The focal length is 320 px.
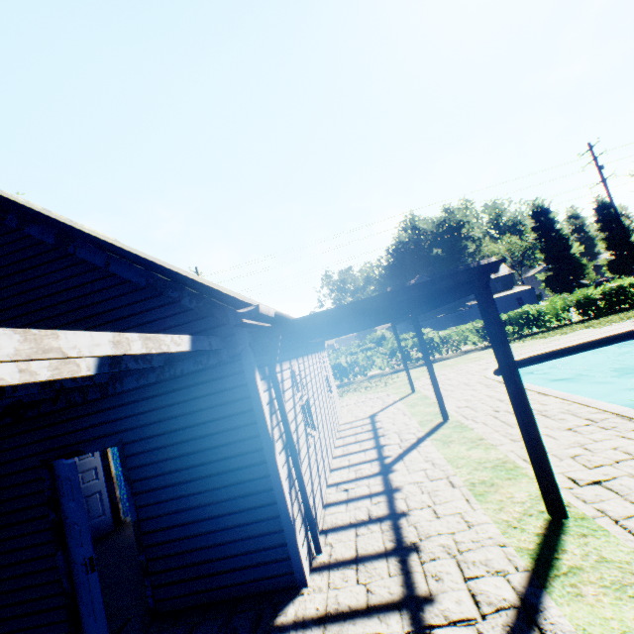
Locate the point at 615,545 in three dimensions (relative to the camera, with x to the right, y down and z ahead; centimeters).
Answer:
(302, 231, 321)

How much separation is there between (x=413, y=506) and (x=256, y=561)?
244cm

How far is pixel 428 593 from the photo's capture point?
3244 millimetres

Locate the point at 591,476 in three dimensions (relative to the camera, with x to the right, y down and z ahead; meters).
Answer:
(3.81, 2.22, 4.39)

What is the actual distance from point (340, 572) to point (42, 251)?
598 cm

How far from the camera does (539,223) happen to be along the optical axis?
4731cm

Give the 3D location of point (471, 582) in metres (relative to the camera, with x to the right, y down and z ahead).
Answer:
(1.57, 2.71, 3.23)

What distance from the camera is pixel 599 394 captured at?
1348cm

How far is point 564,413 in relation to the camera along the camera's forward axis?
268 inches

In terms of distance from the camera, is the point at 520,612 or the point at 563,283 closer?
the point at 520,612

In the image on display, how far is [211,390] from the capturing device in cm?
415

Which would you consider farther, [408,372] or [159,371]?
[408,372]

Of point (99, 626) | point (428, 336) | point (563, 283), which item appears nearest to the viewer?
point (99, 626)

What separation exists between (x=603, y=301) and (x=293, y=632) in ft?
89.0

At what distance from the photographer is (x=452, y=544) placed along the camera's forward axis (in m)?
3.85

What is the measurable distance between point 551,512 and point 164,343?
15.7 ft

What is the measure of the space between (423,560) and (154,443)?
3.63 metres

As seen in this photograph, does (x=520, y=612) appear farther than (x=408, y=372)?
No

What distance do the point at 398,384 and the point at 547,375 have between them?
6.35 m

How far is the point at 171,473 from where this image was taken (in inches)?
163

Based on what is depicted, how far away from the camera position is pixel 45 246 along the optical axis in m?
4.61

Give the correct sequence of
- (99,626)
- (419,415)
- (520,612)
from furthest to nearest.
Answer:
(419,415) → (99,626) → (520,612)

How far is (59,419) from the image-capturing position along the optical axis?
4.38m
